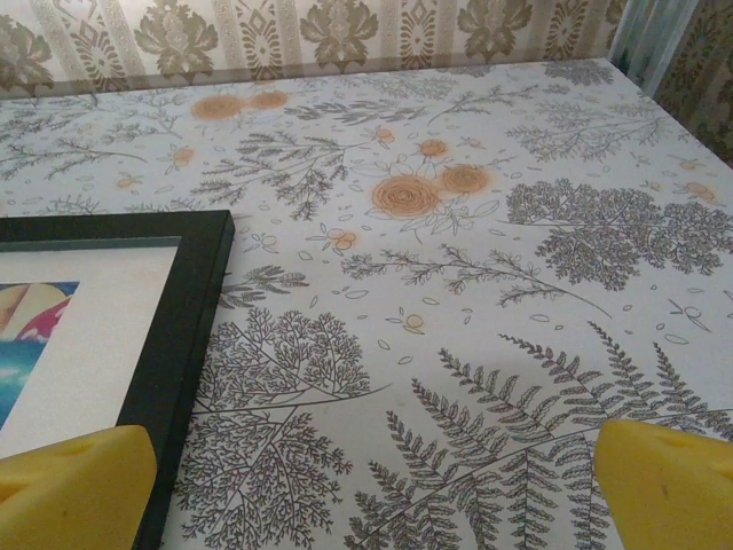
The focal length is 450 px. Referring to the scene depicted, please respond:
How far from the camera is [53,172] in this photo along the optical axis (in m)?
0.294

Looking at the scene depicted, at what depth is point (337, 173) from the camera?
0.942 ft

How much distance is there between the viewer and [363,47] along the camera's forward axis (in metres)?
0.407

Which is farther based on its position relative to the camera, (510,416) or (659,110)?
(659,110)

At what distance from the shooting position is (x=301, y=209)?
0.264m

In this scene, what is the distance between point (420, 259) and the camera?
0.235 m

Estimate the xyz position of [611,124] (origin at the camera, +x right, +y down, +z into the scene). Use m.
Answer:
(0.175, -0.109, 0.322)

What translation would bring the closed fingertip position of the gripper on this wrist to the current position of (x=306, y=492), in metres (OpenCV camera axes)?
(-0.024, 0.042, 0.066)

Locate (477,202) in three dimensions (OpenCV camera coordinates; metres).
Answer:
(0.064, -0.043, 0.266)

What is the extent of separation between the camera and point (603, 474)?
3.64 inches

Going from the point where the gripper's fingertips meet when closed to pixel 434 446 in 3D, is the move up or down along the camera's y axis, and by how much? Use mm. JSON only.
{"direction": "down", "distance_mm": 30}

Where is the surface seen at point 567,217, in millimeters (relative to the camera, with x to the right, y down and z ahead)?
(113, -33, 256)

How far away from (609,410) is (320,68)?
371 millimetres

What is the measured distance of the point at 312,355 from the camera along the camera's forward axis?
197 millimetres

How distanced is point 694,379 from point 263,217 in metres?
0.226

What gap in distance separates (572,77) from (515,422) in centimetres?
32.1

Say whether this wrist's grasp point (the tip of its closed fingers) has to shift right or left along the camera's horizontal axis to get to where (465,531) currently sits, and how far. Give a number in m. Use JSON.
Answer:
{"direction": "right", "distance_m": 0.031}

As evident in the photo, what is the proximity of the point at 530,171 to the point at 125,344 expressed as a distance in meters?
0.250

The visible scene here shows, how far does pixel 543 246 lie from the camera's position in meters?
0.240

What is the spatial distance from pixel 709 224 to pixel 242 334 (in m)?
0.260

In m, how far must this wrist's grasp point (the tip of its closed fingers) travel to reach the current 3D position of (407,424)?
0.087

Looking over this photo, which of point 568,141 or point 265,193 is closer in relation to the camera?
point 265,193

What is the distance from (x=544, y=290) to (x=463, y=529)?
0.388ft

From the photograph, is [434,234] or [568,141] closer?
[434,234]

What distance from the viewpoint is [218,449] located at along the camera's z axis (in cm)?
17.0

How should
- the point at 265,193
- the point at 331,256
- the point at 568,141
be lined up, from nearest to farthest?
the point at 331,256
the point at 265,193
the point at 568,141

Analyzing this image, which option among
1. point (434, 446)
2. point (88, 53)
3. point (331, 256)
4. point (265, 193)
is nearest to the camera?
point (434, 446)
